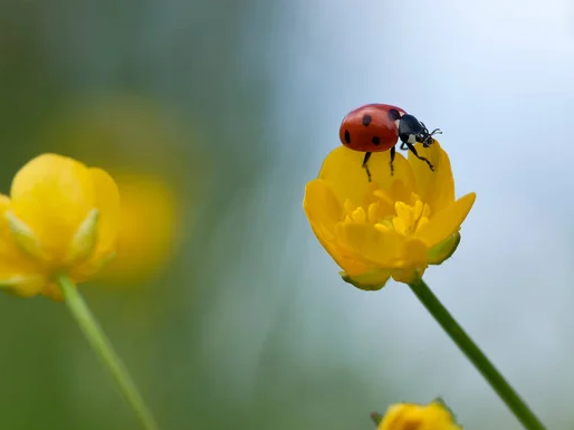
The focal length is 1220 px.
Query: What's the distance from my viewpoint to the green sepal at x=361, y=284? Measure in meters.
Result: 0.099
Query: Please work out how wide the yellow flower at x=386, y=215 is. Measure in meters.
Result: 0.013
